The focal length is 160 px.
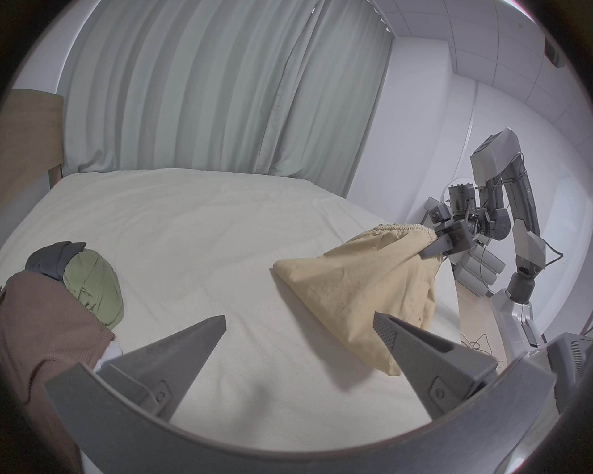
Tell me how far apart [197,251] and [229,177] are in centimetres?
77.5

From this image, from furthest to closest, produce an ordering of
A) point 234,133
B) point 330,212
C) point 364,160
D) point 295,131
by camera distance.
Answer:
point 364,160, point 295,131, point 234,133, point 330,212

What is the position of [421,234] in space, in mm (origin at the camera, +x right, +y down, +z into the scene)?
(204, -5, 222)

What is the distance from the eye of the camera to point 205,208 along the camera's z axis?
0.46m

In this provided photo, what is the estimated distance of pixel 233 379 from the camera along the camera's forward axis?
0.14 meters

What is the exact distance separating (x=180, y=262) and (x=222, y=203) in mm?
326

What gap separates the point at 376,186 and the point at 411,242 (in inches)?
81.82

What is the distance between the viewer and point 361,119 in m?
1.58

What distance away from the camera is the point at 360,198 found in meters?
2.11

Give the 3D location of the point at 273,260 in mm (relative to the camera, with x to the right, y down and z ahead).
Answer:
(-50, 49, 343)

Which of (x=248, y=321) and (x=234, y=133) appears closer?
(x=248, y=321)

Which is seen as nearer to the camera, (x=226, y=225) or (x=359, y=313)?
(x=359, y=313)

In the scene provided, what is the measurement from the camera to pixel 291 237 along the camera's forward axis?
0.45 metres

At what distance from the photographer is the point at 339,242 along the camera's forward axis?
49.7cm

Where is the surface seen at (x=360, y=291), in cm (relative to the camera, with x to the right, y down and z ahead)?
(8.4, 7.1, 19.5)

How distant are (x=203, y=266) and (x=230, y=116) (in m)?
1.09

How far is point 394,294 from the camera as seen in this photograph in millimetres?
185

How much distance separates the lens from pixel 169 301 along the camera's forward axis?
188mm

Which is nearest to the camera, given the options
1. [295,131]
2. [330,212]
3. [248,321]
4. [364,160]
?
[248,321]

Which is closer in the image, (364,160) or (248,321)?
(248,321)

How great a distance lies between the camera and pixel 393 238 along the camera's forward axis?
24.9cm

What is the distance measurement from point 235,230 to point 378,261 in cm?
34.0

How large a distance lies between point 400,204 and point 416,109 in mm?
1288
